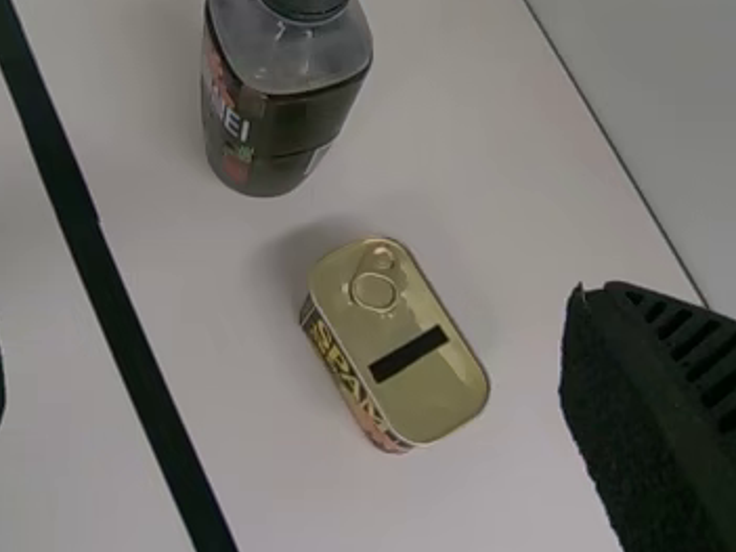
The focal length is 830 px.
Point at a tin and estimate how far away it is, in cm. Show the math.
Pixel: (397, 345)
Edges: (329, 252), (447, 435)
Apparent size = sqrt((447 - 329)^2 + (435 - 252)^2) = 218 px
Real size ≈ 10.2 cm
Depth = focal length * real size / apparent size = 830 * 10.2 / 218 = 38.8 cm
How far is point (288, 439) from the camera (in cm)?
40.8
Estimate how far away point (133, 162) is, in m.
0.442
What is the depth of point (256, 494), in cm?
39.6
